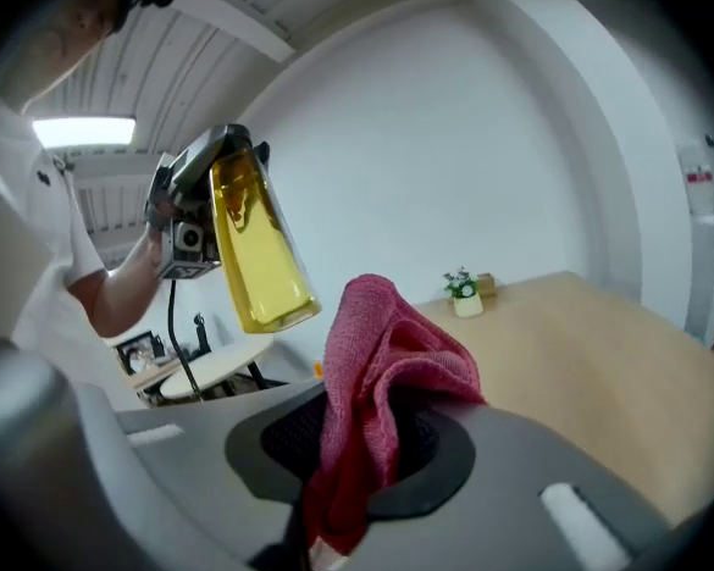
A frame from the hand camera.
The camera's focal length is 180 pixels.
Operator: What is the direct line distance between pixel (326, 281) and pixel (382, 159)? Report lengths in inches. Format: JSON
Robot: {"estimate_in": 32.2}
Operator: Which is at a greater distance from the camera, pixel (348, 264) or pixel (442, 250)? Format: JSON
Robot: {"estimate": "pixel (348, 264)"}
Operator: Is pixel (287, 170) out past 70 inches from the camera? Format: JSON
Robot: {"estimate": false}
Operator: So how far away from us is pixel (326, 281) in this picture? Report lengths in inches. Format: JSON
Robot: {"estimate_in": 48.6}
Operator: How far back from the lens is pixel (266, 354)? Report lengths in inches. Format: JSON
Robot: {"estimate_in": 71.6}
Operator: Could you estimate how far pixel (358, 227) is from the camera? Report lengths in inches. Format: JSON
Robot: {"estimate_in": 41.0}
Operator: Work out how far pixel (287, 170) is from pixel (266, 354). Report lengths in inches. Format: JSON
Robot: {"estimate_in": 70.3}
